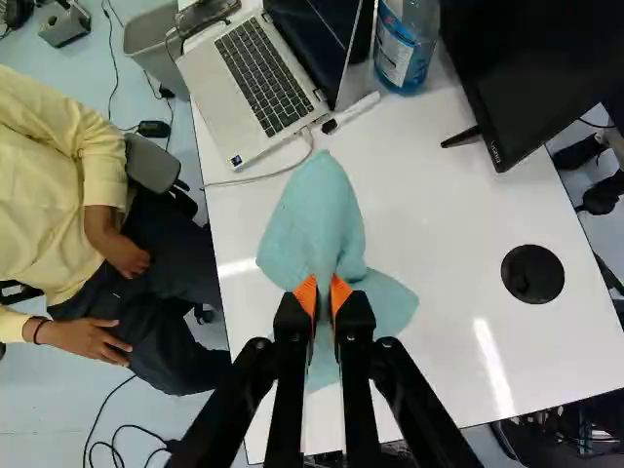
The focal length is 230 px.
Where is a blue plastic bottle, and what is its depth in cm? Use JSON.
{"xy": [408, 23], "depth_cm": 31.0}
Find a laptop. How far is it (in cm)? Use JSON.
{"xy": [265, 77], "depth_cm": 45.3}
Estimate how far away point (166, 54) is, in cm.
112.1
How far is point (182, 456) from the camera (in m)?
0.077
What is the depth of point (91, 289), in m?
0.583
